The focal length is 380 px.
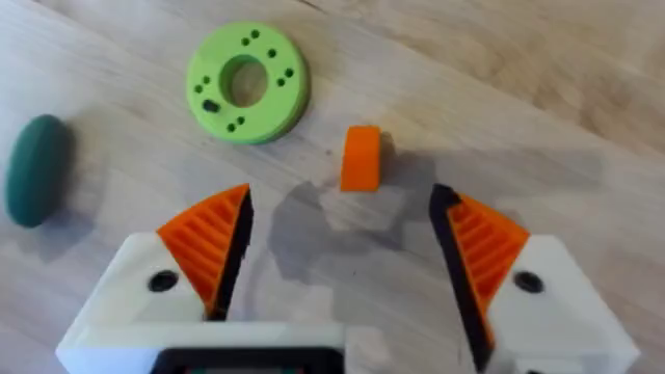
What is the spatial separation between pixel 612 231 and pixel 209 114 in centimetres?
29.6

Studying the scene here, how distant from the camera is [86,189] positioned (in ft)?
1.02

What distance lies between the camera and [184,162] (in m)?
0.30

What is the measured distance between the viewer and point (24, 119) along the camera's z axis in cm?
31.9

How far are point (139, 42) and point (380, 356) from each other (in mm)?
310

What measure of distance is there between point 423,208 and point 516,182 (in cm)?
6.8

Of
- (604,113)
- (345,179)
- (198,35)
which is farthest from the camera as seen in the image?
(198,35)

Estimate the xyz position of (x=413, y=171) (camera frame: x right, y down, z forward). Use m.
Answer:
(0.056, -0.007, 0.279)

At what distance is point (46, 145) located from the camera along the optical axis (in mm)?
291

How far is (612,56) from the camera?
0.26 meters

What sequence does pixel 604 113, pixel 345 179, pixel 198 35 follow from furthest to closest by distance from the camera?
pixel 198 35 → pixel 604 113 → pixel 345 179

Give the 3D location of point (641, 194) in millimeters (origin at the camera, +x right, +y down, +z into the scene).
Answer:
(208, 9, 260)

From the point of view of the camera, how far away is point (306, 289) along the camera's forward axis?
0.951ft

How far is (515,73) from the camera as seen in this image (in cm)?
26.8

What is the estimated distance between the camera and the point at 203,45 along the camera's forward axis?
279 millimetres

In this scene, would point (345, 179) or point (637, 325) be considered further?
point (637, 325)

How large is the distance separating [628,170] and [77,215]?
41.9 centimetres

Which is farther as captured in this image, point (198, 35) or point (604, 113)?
point (198, 35)

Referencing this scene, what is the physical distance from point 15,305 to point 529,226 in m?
0.42

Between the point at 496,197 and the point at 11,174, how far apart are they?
14.16 inches

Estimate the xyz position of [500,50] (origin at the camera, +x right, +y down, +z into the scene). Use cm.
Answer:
(11.6, -9.3, 27.0)

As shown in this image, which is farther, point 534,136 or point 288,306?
point 288,306

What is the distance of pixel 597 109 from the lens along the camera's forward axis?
26.2 cm
